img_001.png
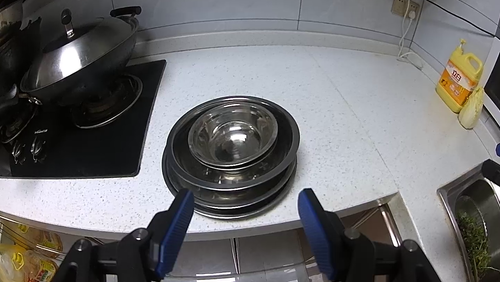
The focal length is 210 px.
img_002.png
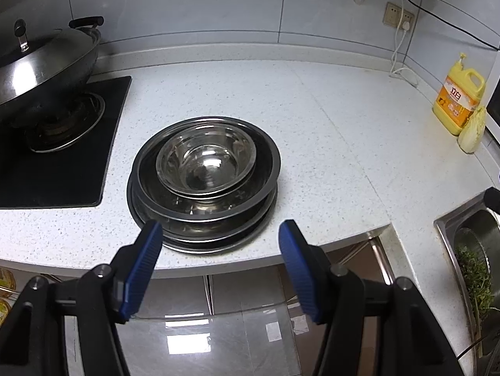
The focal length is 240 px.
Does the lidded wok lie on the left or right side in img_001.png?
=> left
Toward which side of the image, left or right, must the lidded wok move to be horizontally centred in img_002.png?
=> right
